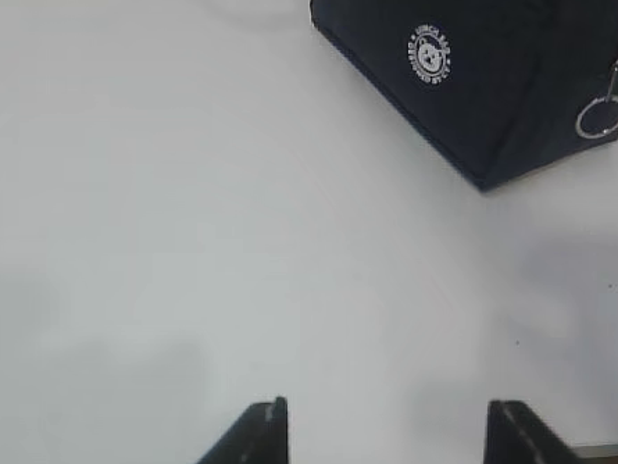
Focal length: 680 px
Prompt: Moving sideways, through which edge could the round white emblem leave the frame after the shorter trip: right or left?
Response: right

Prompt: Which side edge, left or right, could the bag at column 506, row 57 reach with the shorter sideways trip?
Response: right

